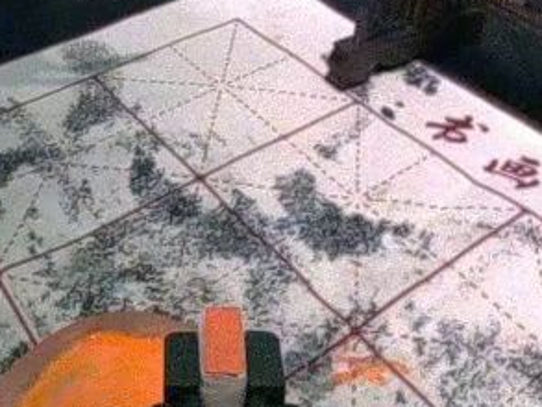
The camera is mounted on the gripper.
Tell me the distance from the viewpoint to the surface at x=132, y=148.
Roughly 34.0 cm from the viewpoint.

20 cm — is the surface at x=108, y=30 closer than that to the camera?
No

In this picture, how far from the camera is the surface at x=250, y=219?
31.4 cm, roughly.

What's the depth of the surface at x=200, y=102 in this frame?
The surface at x=200, y=102 sits about 36.8 cm away.

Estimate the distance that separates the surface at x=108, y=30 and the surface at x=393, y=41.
~16.1 cm

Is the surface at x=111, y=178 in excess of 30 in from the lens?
No

